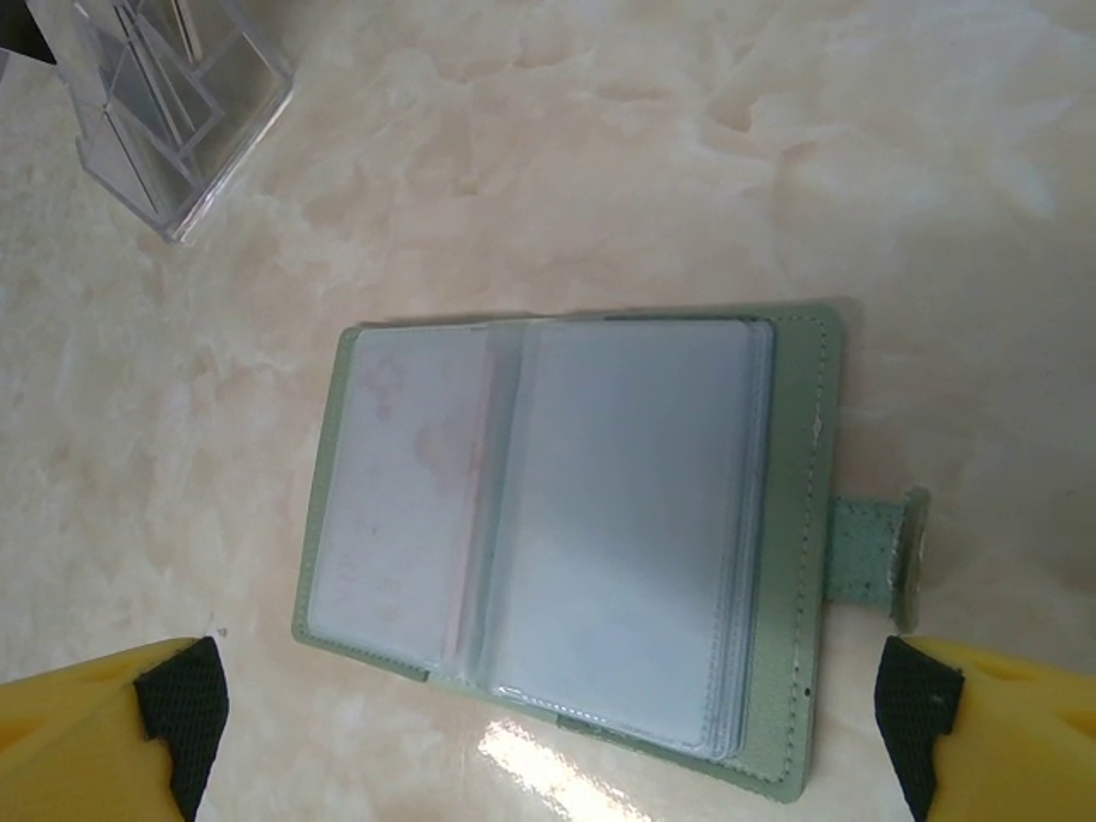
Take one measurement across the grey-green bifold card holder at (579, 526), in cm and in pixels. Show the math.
Actual span ≈ 10.4 cm
Opposite edges: (584, 732), (650, 313)
Span in pixels = sqrt((650 - 584)^2 + (732 - 313)^2) = 424 px
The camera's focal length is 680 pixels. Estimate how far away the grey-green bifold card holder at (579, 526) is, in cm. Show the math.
Depth = focal length * actual span / span in pixels = 680 * 10.4 / 424 = 16.7 cm
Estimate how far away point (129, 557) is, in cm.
28.2
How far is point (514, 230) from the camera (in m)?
0.204
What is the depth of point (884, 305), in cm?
14.5
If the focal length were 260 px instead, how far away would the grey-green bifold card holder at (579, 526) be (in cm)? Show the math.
Depth = focal length * actual span / span in pixels = 260 * 10.4 / 424 = 6.4 cm
